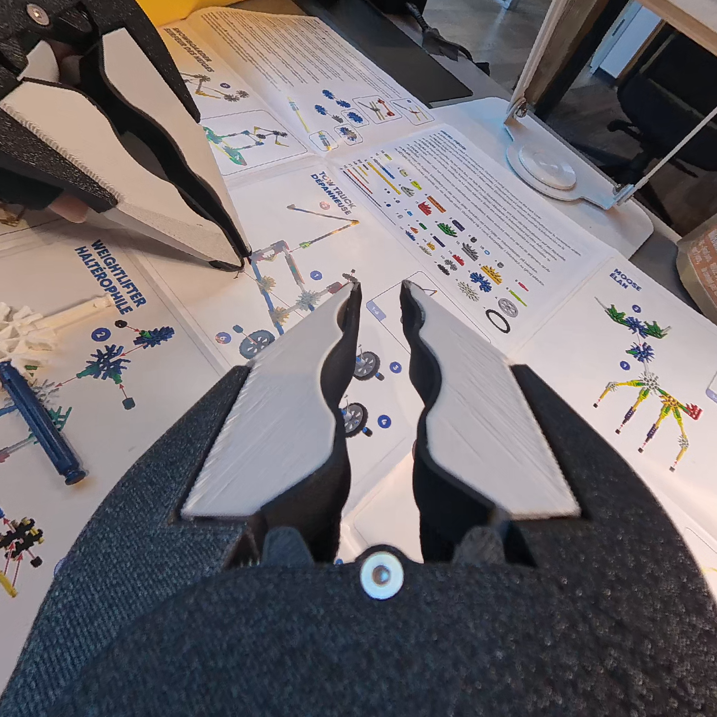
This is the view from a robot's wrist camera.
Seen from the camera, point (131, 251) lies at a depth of 0.197 m.
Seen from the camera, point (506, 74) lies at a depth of 2.194 m.
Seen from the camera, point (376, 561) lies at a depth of 0.057 m.
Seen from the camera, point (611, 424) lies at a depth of 0.222 m.
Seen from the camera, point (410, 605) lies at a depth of 0.052 m.
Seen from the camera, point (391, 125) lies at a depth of 0.313 m.
